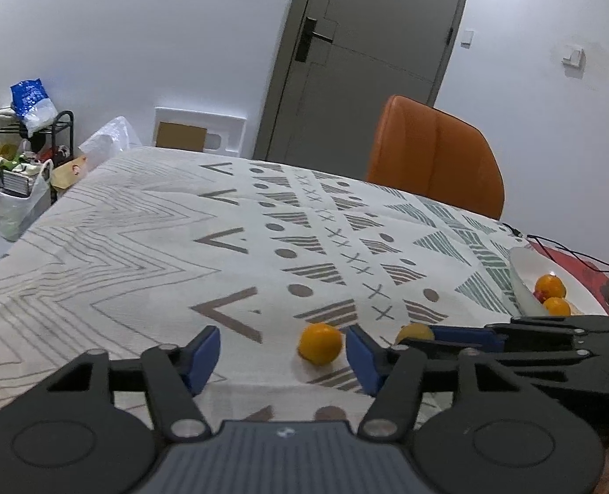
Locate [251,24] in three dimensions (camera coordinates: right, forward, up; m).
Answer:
(-0.232, 1.275, 1.051)

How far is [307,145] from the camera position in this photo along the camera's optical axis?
5.435 feet

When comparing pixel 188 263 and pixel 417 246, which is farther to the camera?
pixel 417 246

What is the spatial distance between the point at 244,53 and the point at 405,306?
1.507 meters

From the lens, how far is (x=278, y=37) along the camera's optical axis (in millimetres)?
1329

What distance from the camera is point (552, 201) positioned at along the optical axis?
0.906 metres

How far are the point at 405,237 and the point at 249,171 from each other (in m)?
0.210

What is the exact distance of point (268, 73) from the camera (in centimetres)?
142.3

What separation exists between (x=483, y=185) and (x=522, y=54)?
30.93 inches

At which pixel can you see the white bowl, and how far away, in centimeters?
(522, 286), 28.3 centimeters

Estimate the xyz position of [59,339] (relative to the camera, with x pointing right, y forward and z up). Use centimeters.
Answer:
(-13.5, 13.9, -5.1)

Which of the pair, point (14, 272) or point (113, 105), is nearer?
point (14, 272)

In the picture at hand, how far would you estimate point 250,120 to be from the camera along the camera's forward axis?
153.7 cm

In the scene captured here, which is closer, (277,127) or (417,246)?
(417,246)

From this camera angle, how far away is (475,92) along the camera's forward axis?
51.21 inches

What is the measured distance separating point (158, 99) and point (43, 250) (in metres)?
1.493

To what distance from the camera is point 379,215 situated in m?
0.400

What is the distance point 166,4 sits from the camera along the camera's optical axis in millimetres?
1127
